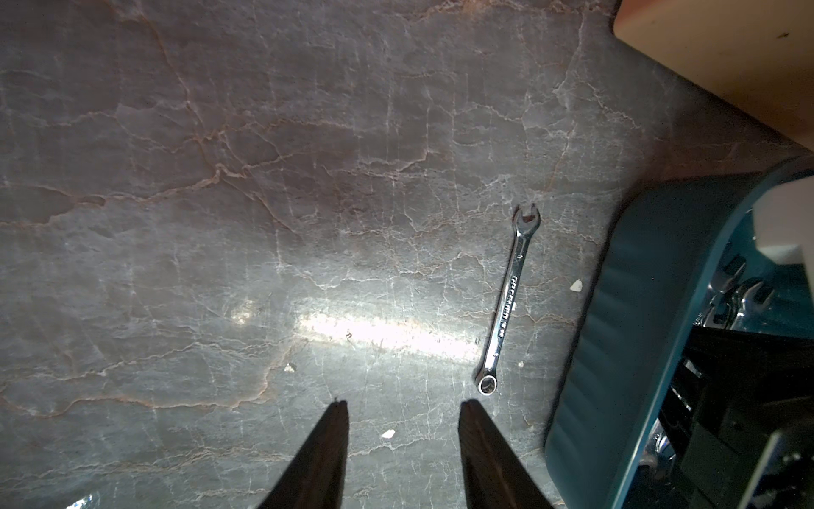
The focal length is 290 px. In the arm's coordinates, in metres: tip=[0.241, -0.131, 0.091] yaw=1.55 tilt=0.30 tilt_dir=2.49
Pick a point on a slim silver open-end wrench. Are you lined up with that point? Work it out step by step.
Slim silver open-end wrench: at (527, 223)
Where the gripper would land: (380, 309)
Error right in the image: about 0.091 m
Error up in the image: about 0.047 m
Image right, in the arm's axes = (cos(yaw), sin(yaw)) = (cos(1.55), sin(1.55)) = (0.021, 1.000)
Image up, in the arm's axes = (-sin(yaw), cos(yaw)) = (-1.000, 0.021)
Move = error right * image right + error up * image up = 0.091 * (0.021, 1.000) + 0.047 * (-1.000, 0.021) = (-0.045, 0.092) m
Goal = tip + move = (0.241, -0.131) + (-0.045, 0.092) = (0.196, -0.039) m
Length of the move = sqrt((-0.045)^2 + 0.092^2) = 0.102 m
Lined up (within 0.02 m)? 0.102 >= 0.02, so no
